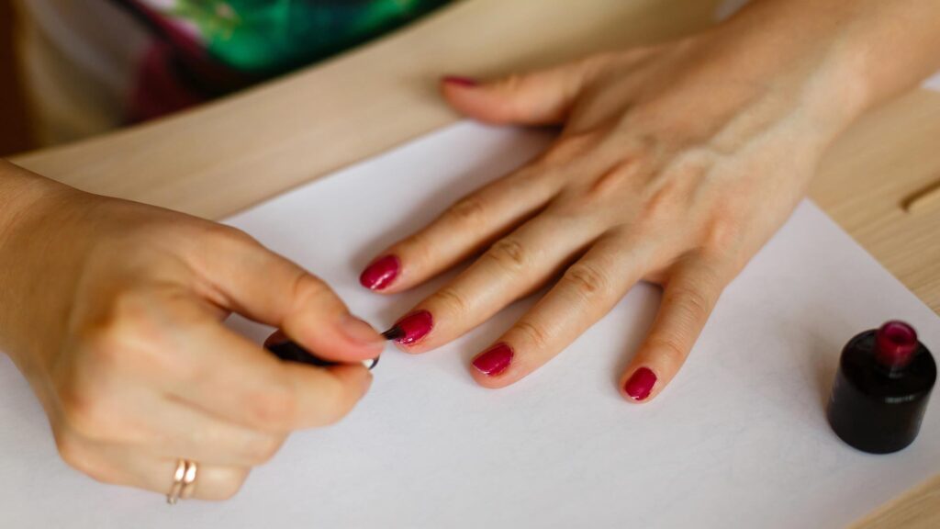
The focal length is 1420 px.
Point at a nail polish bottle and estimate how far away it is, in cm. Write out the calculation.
Location: (882, 388)
Edge pixels: (863, 450), (902, 322)
Span in pixels = √((902 − 863)² + (450 − 322)²) = 134 px
Real span ≈ 4.3 cm
Depth = focal length × real span ÷ span in pixels = 1420 × 4.3 ÷ 134 = 45.6 cm
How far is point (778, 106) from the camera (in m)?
0.571
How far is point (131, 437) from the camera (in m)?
0.437
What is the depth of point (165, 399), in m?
0.430
